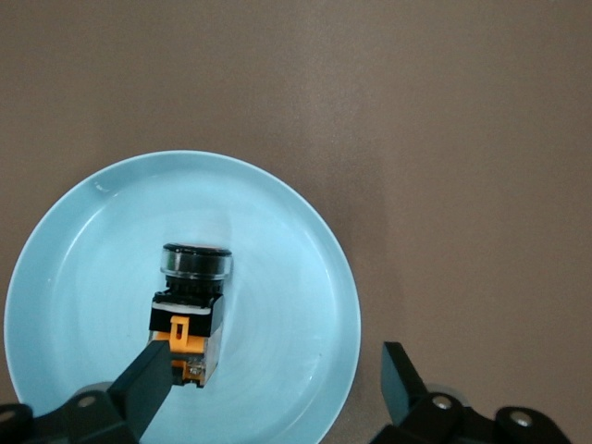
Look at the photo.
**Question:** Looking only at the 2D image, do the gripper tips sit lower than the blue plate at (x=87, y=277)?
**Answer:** Yes.

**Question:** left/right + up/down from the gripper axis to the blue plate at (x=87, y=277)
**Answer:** 4.3 inches left, 1.2 inches up.

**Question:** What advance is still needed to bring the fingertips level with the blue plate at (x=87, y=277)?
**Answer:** Around 1.6 inches.

